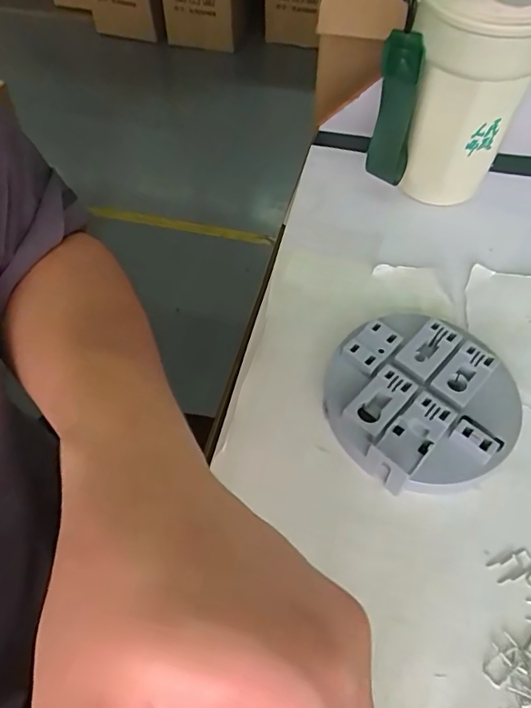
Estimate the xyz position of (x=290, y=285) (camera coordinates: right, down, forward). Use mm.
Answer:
(17, -47, 345)

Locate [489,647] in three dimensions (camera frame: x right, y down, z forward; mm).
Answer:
(97, 126, 229)

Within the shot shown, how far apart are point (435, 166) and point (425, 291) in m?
0.093

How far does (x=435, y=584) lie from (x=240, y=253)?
1251 millimetres

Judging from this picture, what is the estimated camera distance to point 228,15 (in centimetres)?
179.8

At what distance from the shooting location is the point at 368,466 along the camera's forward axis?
270mm

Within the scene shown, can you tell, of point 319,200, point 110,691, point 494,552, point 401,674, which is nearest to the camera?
point 110,691

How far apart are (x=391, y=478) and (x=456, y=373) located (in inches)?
2.70

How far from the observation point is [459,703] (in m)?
0.220

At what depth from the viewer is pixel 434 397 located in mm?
273

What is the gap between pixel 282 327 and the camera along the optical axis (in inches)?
12.66

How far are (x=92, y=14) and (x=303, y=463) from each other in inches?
94.37

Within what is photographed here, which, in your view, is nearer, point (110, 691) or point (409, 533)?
point (110, 691)

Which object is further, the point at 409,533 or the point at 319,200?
the point at 319,200

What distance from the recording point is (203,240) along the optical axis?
146.8 centimetres

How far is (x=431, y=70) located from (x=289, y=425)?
22.5cm

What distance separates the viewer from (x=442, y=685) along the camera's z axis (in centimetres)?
22.3

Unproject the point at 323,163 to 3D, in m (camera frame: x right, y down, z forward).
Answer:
(0.047, -0.155, 0.405)

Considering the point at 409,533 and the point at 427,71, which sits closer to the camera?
the point at 409,533

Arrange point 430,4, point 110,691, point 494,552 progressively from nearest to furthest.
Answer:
point 110,691 < point 494,552 < point 430,4

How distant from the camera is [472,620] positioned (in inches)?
9.27

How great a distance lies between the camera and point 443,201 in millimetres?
381
